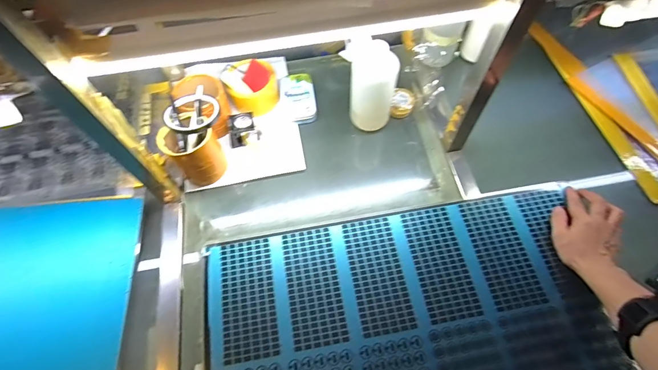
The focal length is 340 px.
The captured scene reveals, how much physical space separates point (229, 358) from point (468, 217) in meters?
0.426

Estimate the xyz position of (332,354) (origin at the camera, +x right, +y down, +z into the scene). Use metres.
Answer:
(0.004, 0.237, 0.480)

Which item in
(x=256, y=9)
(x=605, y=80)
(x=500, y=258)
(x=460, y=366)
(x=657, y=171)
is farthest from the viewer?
(x=605, y=80)

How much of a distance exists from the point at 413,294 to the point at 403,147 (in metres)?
0.279

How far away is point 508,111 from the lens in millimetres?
805

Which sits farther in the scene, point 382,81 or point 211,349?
point 382,81

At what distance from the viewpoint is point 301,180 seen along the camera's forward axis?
625mm

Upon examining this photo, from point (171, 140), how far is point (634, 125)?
0.829 m

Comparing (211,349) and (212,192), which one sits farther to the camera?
(212,192)

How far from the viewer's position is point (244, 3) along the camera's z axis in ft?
1.265

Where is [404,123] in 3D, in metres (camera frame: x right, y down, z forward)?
(0.149, -0.122, 0.679)

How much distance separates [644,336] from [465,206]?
26.6 centimetres

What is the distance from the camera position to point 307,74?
69.9cm

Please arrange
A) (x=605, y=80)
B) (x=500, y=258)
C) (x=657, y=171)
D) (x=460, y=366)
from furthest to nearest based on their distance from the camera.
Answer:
(x=605, y=80), (x=657, y=171), (x=500, y=258), (x=460, y=366)

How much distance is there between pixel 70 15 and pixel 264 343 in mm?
451

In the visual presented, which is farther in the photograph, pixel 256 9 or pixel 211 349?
pixel 211 349

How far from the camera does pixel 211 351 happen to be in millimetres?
487

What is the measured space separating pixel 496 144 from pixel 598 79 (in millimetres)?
236

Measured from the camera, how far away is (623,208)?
2.038 ft

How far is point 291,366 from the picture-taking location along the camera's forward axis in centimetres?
47.4

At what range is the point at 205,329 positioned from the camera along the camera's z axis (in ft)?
1.648

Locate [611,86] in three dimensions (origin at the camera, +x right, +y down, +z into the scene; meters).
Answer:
(0.593, -0.208, 0.723)

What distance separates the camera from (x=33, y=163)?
2.056 ft
